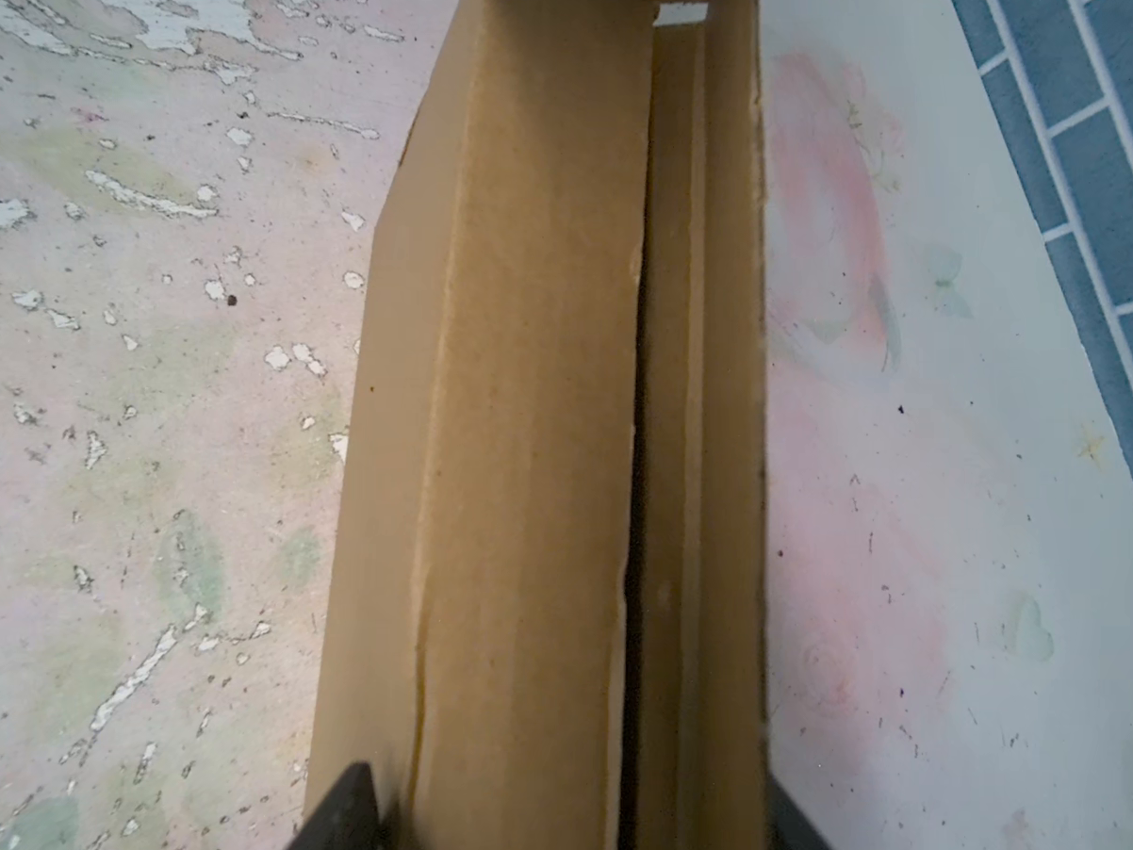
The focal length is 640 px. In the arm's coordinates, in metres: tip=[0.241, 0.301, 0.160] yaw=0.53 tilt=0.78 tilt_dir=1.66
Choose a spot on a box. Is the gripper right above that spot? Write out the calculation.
Box: pixel (542, 669)
Spot straight below the gripper: (536, 791)
Offset right in the image ≈ -0.002 m
Offset up in the image ≈ 0.016 m
Image right, in the arm's axes = (cos(yaw), sin(yaw)) = (cos(0.53), sin(0.53)) = (0.863, 0.506)
Image up, in the arm's axes = (-sin(yaw), cos(yaw)) = (-0.506, 0.863)
Move = offset right × image right + offset up × image up = -0.002 × (0.863, 0.506) + 0.016 × (-0.506, 0.863) = (-0.010, 0.013) m
New position = tip + move = (0.241, 0.301) + (-0.010, 0.013) = (0.231, 0.314) m
Distance to move = √((-0.010)² + 0.013²) = 0.016 m
Lined up (within 0.02 m)? 0.016 < 0.02, so yes
